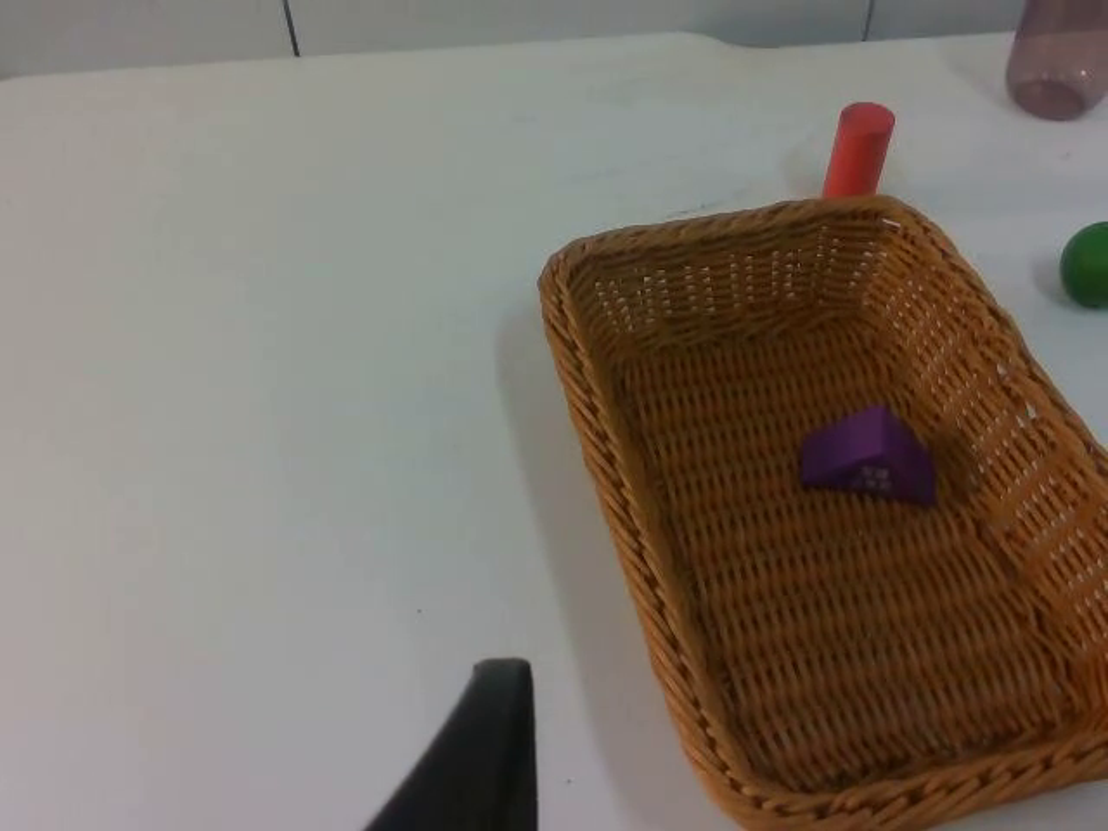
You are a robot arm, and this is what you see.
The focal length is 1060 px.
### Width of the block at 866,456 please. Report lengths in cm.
The block at 866,456: about 4.1 centimeters.

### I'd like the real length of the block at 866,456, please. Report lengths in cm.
It measures roughly 5.8 centimeters.

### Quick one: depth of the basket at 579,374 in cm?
47.1 centimeters from the camera.

